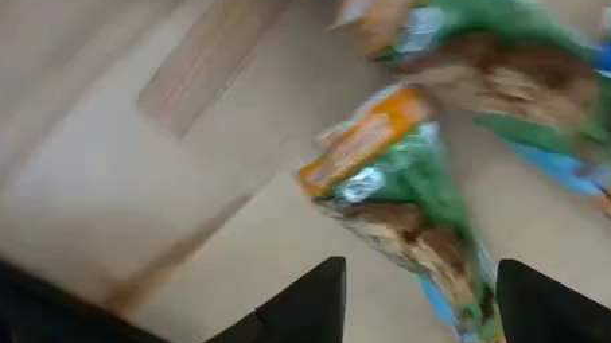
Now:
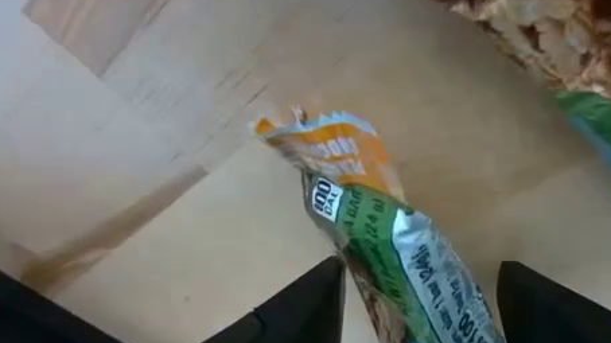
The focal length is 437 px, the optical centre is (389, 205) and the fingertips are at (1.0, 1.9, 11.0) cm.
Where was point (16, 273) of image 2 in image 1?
[100, 300]
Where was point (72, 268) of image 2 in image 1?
[145, 286]
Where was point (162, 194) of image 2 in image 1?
[220, 215]
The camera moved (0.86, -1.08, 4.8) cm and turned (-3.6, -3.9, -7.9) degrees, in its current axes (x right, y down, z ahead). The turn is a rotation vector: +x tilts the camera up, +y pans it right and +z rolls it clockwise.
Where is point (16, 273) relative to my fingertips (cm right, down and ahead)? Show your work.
Same point in image 1: (100, 300)
Lens distortion: small
Without the rotation = (100, 300) rotated by (3.6, 3.9, 7.9) degrees = (135, 232)
Parallax in x = 135 - 16 = 119 px
Pixels from centre = 135 - 389 = -254 px
Depth = (focal length × move right - pixels from centre × move ahead) / parallax = (437 × 0.86 - (-254) × 4.8) / 119 = (375.82 - (-1219.2)) / 119 = 1595.02 / 119 = 13.4 cm
Right of the camera ≈ -11.6 cm
Down from the camera ≈ 2.1 cm
Offset = (right, down, depth) - fingertips = (-11.6, 2.1, 13.4) - (1.0, 1.9, 11.0) = (-12.6, 0.2, 2.4) cm
Would closing now pinch that exact spot? no
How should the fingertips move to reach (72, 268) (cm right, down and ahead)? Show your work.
Same point in image 1: (145, 286)
Lens distortion: small
Without the rotation = (145, 286) rotated by (3.6, 3.9, 7.9) degrees = (178, 225)
Parallax in x = 178 - 72 = 106 px
Pixels from centre = 178 - 389 = -211 px
Depth = (focal length × move right - pixels from centre × move ahead) / parallax = (437 × 0.86 - (-211) × 4.8) / 106 = (375.82 - (-1012.8)) / 106 = 1388.62 / 106 = 13.1 cm
Right of the camera = (x - centre x) × depth / focal length = (72 - 389) × 13.1 / 437 = -9.5 cm
Down from the camera = (y - centre y) × depth / focal length = (268 - 205) × 13.1 / 437 = 1.9 cm
Offset = (right, down, depth) - fingertips = (-9.5, 1.9, 13.1) - (1.0, 1.9, 11.0) = (-10.5, 0.0, 2.1) cm
Would closing now pinch that exact spot? no
